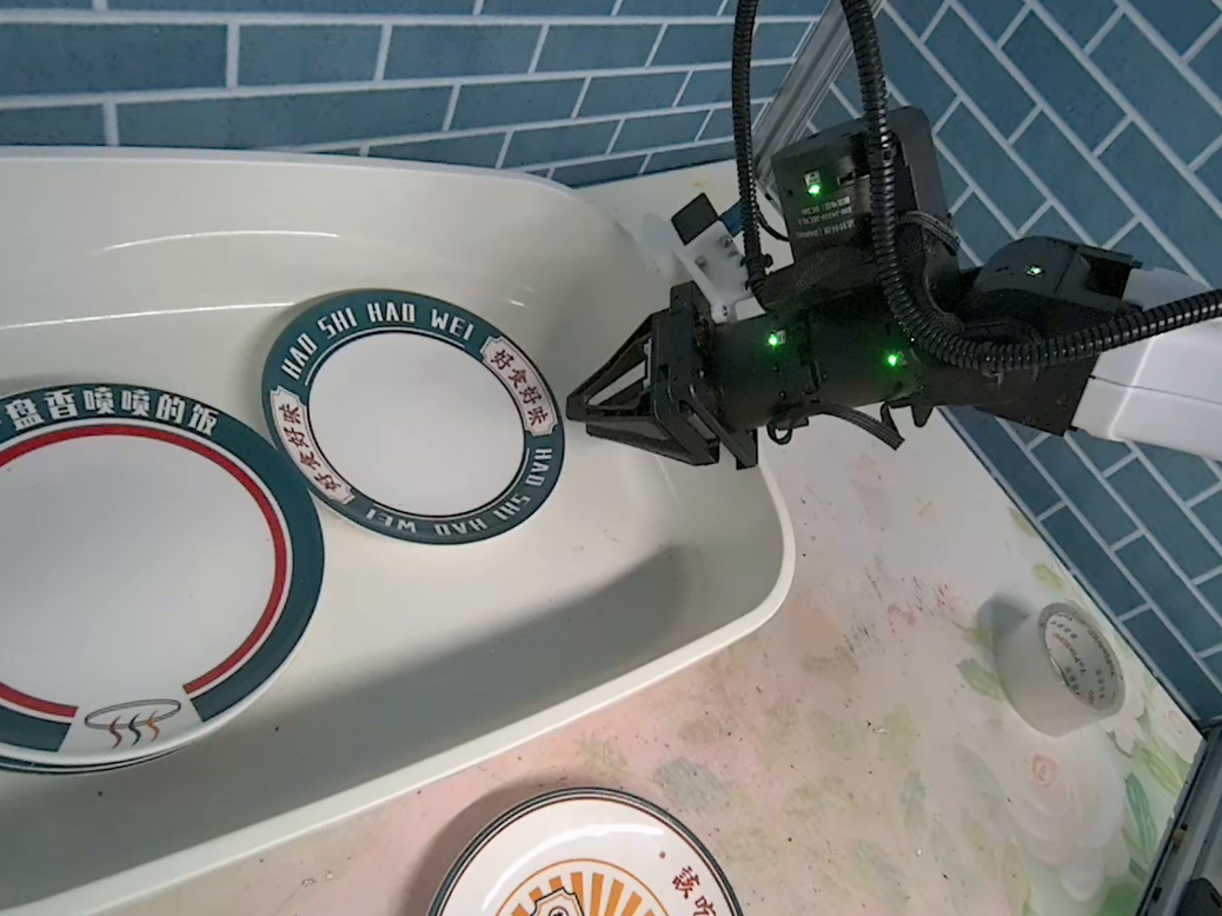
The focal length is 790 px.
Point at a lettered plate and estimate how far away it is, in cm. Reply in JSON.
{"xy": [79, 559], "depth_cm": 36.6}
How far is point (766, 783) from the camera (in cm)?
50.0
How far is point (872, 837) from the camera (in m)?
0.518
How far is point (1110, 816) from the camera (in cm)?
63.3
